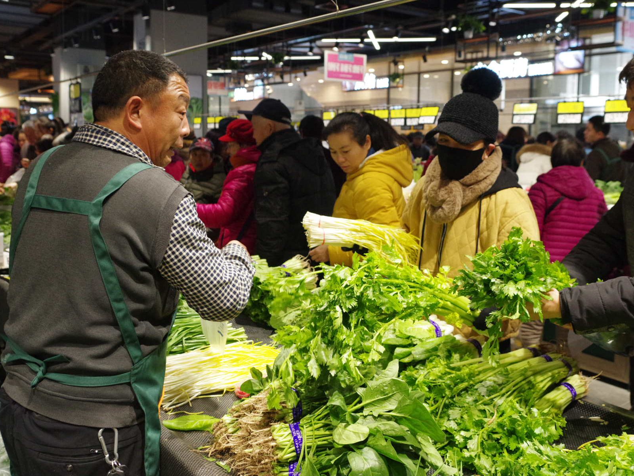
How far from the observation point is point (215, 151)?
5.78 m

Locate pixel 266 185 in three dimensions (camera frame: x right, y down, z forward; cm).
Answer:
(-33, -34, 374)

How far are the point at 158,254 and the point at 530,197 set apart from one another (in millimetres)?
3665

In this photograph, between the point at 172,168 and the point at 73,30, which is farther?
the point at 73,30

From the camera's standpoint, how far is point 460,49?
1526cm

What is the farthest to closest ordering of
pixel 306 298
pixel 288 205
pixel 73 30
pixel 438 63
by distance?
pixel 438 63 → pixel 73 30 → pixel 288 205 → pixel 306 298

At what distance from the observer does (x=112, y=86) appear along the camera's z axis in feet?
5.68

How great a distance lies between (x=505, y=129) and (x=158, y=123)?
574 inches

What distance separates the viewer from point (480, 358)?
198 cm

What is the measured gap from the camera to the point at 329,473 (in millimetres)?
1547

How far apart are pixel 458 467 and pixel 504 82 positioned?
1452 cm

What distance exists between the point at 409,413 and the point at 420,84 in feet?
53.2

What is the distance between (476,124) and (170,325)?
1.54 m

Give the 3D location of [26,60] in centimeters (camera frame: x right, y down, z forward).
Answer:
(-862, -527, 1715)

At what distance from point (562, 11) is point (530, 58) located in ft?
6.76

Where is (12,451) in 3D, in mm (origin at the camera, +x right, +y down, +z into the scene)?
(-940, 659, 1784)

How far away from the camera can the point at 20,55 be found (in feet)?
53.6

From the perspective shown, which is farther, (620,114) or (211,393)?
(620,114)

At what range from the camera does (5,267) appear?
4090 mm

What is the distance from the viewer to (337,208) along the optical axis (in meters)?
3.66

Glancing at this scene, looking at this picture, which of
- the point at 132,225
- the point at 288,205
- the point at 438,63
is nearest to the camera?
the point at 132,225

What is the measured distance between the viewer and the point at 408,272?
2072 mm
